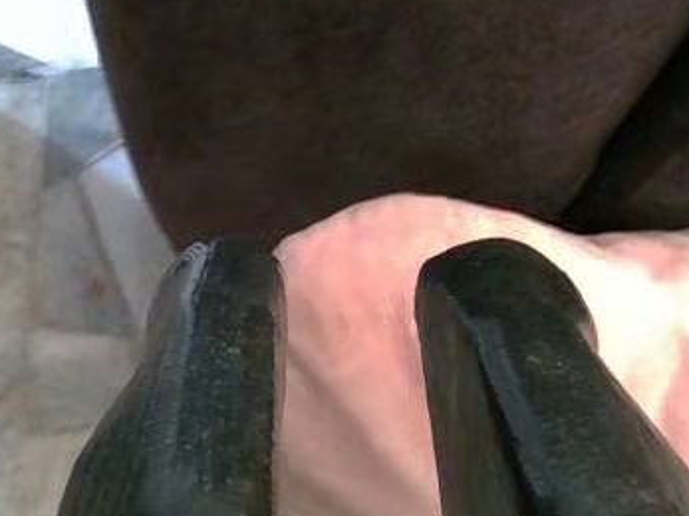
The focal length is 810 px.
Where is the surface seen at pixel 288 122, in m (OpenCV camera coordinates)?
(-0.022, -0.054, 0.315)

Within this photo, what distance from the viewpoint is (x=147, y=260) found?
616 mm

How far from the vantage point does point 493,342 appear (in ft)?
0.241

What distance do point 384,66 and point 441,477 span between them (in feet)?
0.721

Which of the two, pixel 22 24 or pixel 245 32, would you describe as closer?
pixel 245 32

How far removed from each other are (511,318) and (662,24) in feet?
0.835

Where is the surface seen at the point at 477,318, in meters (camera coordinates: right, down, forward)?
(0.012, 0.006, 0.077)

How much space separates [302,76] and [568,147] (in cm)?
12.7

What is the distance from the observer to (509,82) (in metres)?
0.307

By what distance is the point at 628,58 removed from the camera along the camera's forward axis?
1.011 ft

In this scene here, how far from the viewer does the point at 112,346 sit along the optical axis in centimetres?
57.2

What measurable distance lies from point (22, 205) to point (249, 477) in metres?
0.608

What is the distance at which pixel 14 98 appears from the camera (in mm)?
667

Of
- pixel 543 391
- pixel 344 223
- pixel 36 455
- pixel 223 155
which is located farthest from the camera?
pixel 36 455

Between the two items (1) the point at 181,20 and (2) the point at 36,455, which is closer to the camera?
(1) the point at 181,20

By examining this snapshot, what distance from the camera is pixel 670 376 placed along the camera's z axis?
0.931ft

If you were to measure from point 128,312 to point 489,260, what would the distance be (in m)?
0.534

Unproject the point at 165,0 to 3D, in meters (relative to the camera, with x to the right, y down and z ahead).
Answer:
(-0.059, -0.085, 0.256)

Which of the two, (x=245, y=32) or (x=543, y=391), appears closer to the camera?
(x=543, y=391)

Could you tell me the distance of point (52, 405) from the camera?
0.542 meters

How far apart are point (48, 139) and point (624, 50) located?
0.497 m

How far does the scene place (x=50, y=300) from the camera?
0.579 metres

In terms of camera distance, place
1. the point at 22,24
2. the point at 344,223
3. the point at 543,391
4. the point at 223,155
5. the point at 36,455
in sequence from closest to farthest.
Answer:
the point at 543,391
the point at 344,223
the point at 223,155
the point at 36,455
the point at 22,24
